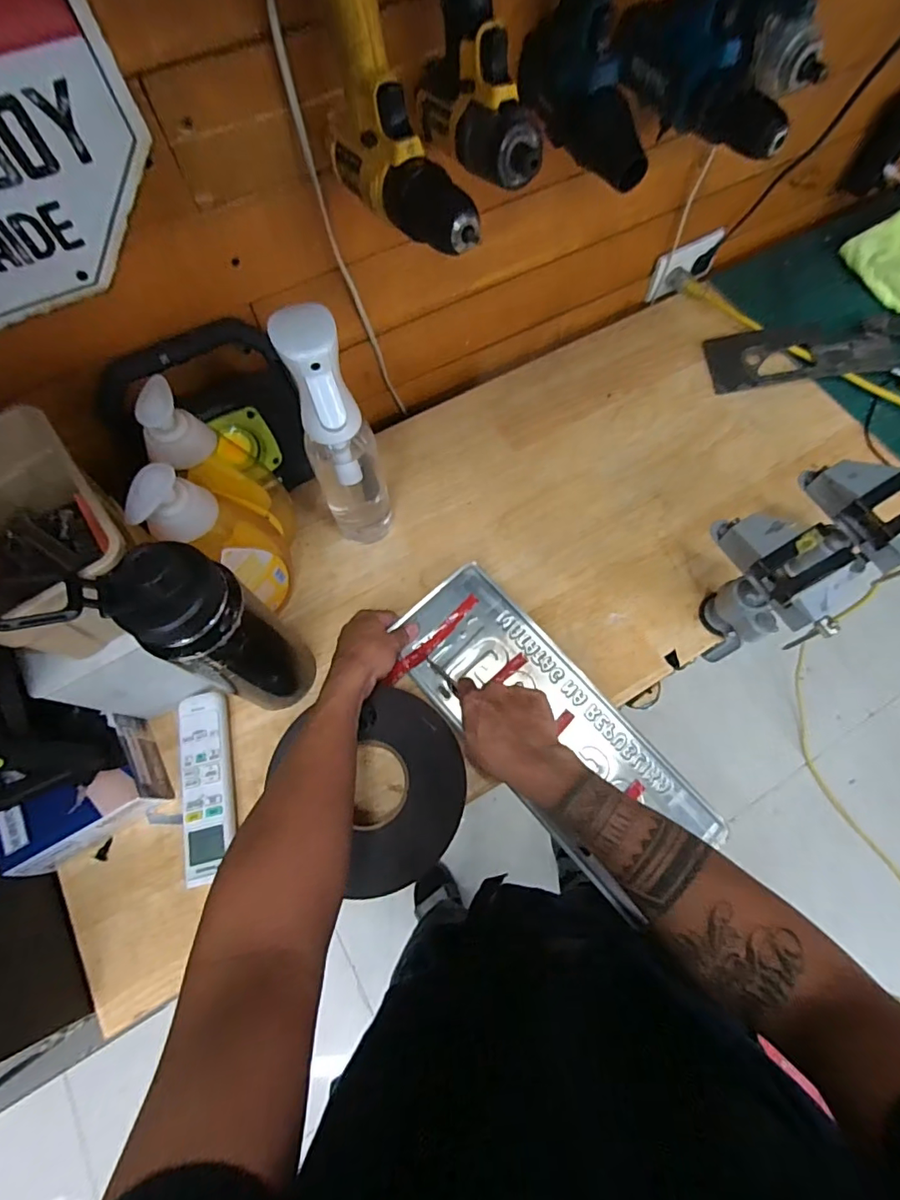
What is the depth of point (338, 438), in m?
0.47
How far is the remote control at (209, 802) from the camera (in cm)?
51.3
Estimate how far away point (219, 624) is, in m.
0.40
